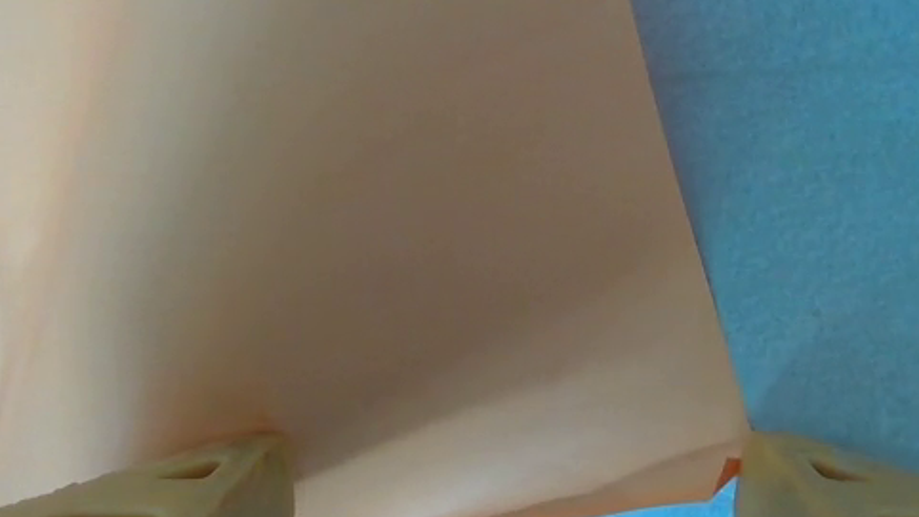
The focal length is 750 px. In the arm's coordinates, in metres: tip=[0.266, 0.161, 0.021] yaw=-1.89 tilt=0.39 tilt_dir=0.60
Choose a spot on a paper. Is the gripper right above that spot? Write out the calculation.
Paper: pixel (283, 136)
Where the gripper would land: (539, 426)
Offset right in the picture ≈ -0.037 m
Offset up in the picture ≈ 0.038 m
Picture right, in the arm's axes = (cos(yaw), sin(yaw)) = (cos(-1.89), sin(-1.89)) = (-0.314, -0.949)
Picture up, in the arm's axes = (-sin(yaw), cos(yaw)) = (0.949, -0.314)
Move = offset right × picture right + offset up × picture up = -0.037 × (-0.314, -0.949) + 0.038 × (0.949, -0.314) = (0.048, 0.023) m
Goal = tip + move = (0.266, 0.161) + (0.048, 0.023) = (0.314, 0.184) m
Length of the move = √(0.048² + 0.023²) = 0.053 m
Lined up (within 0.02 m)? 0.053 ≥ 0.02, so no
